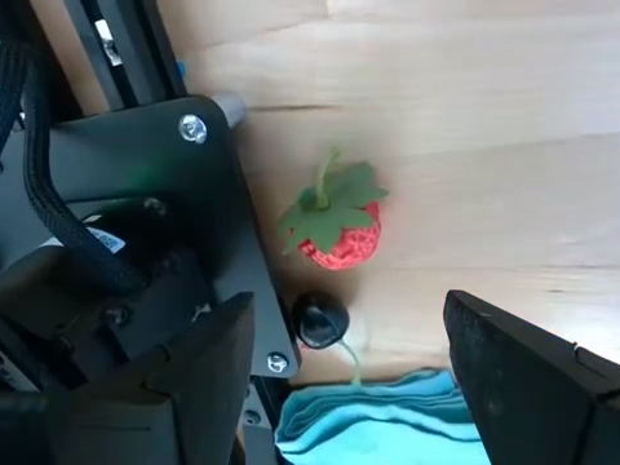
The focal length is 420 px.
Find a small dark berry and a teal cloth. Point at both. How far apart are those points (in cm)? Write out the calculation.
Small dark berry: at (318, 322), depth ≈ 18.1 cm
Teal cloth: at (386, 416), depth ≈ 20.1 cm
Gap in the image plane ≈ 6.0 cm
Depth gap = 20.1 − 18.1 = 2.0 cm
Total distance = √(gap in the image plane² + depth gap²) = √(6.0² + 2.0²) = 6.3 cm
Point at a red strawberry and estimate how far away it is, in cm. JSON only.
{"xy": [339, 229], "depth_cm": 15.0}
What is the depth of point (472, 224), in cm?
15.4
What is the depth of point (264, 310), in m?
0.17
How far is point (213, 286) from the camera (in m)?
0.17
